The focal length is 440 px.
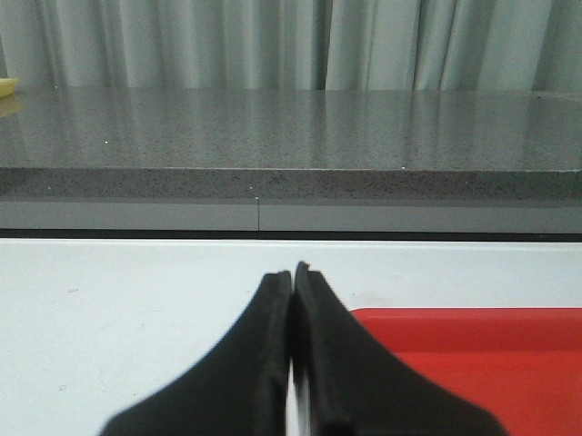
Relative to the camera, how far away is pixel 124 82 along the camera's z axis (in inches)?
45.01

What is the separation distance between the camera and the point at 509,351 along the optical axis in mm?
378

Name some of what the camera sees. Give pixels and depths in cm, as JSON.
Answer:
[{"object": "red tray", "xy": [473, 349], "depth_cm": 37.8}]

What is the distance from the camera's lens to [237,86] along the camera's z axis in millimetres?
1141

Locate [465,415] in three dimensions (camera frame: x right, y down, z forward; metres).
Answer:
(0.023, 0.029, 0.061)

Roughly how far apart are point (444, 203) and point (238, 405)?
52.5cm

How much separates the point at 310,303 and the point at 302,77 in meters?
1.06

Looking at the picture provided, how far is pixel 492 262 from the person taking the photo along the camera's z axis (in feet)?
1.72

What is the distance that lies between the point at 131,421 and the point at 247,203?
0.50 meters

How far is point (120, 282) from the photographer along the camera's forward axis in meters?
0.48

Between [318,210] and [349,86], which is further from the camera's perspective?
[349,86]

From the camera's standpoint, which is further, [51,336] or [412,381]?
[51,336]

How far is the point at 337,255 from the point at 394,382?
1.545 ft

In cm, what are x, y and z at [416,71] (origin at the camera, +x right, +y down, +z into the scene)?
(30.9, -31.3, 110.6)

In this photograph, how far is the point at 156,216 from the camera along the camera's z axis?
572mm

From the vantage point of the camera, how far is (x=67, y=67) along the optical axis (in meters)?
1.11

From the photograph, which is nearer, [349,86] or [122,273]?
[122,273]

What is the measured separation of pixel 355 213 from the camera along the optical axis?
0.57 m
